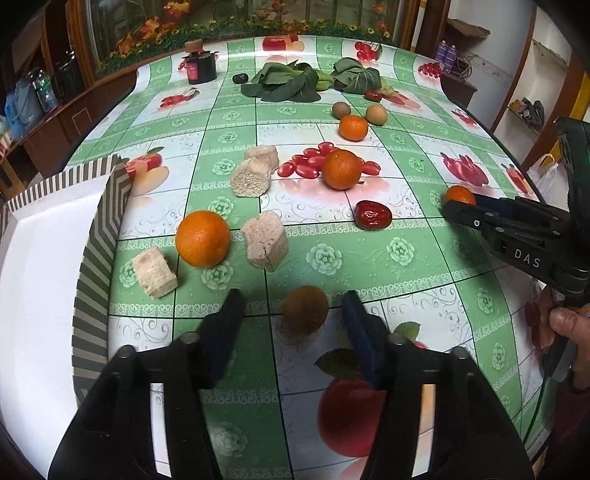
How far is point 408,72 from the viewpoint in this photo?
396 millimetres

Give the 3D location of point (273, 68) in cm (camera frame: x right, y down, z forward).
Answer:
(-2.8, -24.7, 25.7)

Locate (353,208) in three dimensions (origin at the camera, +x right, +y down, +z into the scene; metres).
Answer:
(0.047, -0.025, 0.169)

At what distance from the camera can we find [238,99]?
270 millimetres

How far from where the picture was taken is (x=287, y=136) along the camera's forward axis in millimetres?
216

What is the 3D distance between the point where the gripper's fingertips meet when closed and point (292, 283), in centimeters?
1.0

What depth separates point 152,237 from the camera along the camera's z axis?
0.146m

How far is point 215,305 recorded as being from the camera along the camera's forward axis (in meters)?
0.124

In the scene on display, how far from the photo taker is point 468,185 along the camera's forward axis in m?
0.206

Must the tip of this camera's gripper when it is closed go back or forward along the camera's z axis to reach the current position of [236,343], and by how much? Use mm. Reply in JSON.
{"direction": "back", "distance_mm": 18}

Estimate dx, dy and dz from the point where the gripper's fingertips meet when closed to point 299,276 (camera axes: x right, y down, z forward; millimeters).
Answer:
(4, -14, 7)

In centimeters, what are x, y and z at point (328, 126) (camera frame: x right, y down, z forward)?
(4.0, -13.1, 23.4)

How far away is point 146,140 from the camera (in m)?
0.216

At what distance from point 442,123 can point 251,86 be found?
32.6 centimetres

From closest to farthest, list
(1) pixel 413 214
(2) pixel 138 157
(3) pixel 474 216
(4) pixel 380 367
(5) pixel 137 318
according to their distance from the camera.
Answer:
(4) pixel 380 367, (5) pixel 137 318, (3) pixel 474 216, (1) pixel 413 214, (2) pixel 138 157

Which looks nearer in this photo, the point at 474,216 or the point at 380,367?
the point at 380,367

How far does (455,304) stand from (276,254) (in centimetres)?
13.2

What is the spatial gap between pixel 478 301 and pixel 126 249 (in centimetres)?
27.4

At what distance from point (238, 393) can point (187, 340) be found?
1.94 inches

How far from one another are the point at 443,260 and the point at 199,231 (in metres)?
0.171

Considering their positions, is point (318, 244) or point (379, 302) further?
point (318, 244)

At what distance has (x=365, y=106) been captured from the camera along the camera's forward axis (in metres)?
0.279

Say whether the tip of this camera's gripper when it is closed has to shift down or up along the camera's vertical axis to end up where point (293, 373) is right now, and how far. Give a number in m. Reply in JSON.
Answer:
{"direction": "down", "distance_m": 0.035}

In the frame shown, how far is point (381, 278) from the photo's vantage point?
0.138 meters

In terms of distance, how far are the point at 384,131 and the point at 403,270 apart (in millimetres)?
188

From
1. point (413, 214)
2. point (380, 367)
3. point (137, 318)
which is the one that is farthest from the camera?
point (413, 214)
